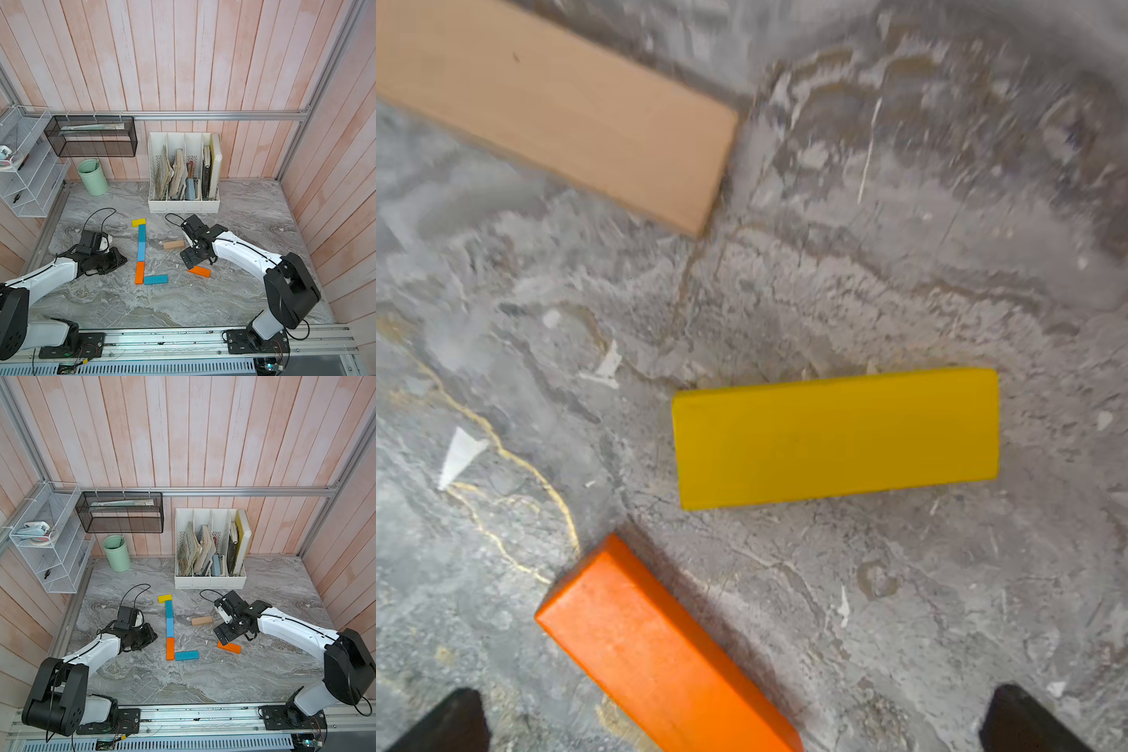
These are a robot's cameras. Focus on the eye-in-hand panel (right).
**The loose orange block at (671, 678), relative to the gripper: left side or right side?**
Left.

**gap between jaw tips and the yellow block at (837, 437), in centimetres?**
Roughly 7.4 centimetres.

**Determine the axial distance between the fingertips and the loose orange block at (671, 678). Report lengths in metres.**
Roughly 0.043 metres.

